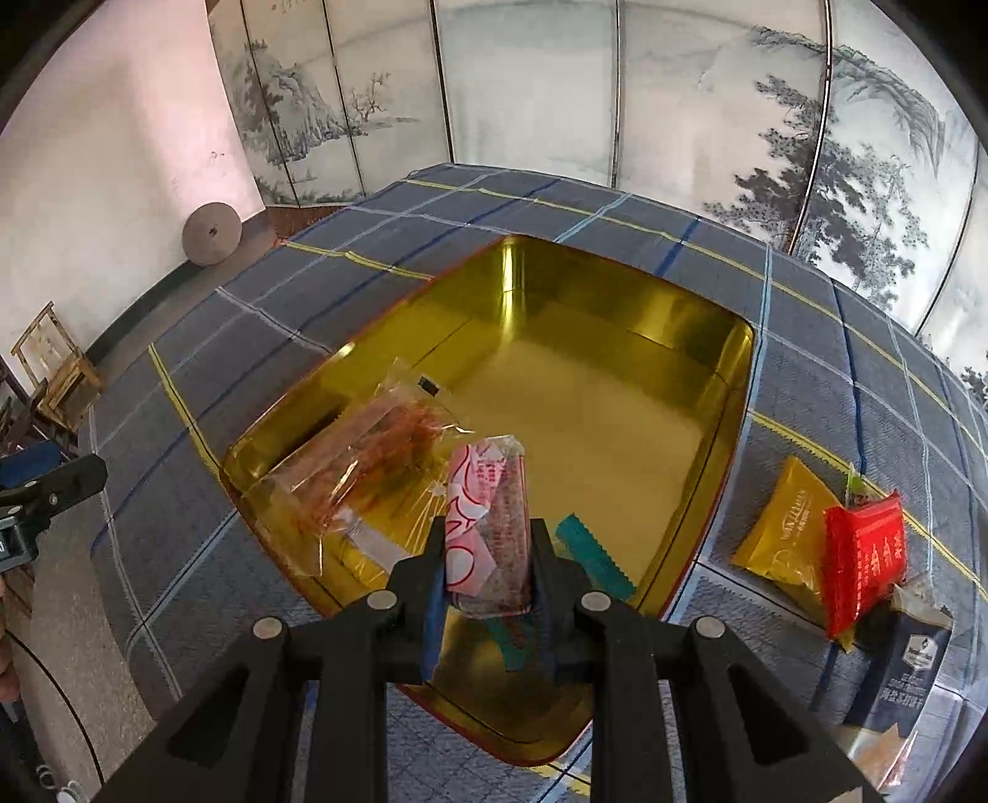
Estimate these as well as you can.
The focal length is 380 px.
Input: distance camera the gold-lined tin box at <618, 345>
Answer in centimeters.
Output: Its depth is about 23.4 centimeters.
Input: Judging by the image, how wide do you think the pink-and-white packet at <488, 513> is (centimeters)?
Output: About 2.3 centimeters across.
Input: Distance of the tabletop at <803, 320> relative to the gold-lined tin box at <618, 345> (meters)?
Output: Roughly 0.219 meters in a straight line.
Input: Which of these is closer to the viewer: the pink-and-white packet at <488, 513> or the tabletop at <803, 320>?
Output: The pink-and-white packet is closest.
